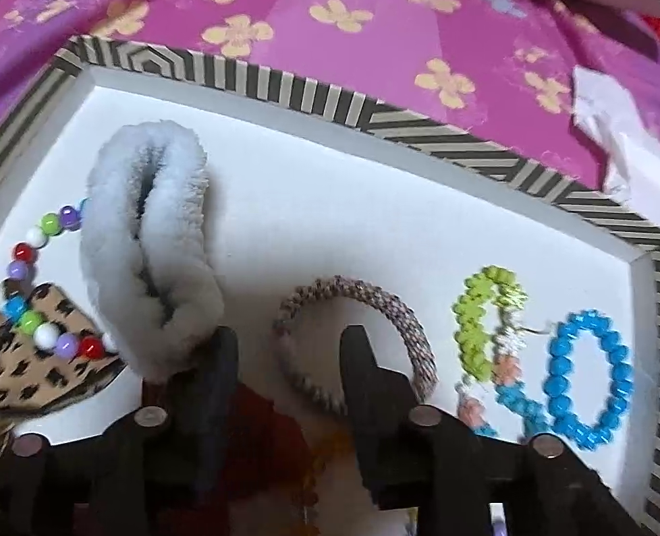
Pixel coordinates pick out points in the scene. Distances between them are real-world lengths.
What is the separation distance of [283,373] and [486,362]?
0.269 ft

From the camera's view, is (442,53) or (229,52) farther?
(442,53)

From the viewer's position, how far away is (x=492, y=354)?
0.544ft

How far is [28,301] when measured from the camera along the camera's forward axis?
13.0 centimetres

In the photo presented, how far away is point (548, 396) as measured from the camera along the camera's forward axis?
6.41 inches

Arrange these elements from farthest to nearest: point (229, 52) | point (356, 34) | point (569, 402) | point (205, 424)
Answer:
point (356, 34)
point (229, 52)
point (569, 402)
point (205, 424)

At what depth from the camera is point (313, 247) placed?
0.169 metres

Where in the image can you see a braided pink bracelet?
[398, 318]

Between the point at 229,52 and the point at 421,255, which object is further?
the point at 229,52

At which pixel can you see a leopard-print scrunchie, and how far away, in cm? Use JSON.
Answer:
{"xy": [20, 372], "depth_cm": 11.2}

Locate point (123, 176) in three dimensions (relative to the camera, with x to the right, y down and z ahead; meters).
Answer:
(-0.059, -0.026, 0.107)

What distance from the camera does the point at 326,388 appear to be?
0.149 m

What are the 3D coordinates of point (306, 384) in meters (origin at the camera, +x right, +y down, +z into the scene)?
(-0.008, 0.042, 0.144)

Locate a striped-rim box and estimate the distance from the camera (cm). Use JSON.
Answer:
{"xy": [425, 129], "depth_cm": 16.4}

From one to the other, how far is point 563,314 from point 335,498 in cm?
13.3

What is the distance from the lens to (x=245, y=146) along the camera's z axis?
0.591 ft

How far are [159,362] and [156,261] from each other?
0.028 metres

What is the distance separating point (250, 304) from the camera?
156mm

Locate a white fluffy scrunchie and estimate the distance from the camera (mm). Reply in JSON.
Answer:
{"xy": [148, 251], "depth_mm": 108}

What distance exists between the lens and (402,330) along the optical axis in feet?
0.530

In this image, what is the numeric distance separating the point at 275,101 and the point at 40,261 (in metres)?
0.124

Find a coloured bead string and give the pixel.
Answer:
[19, 271]
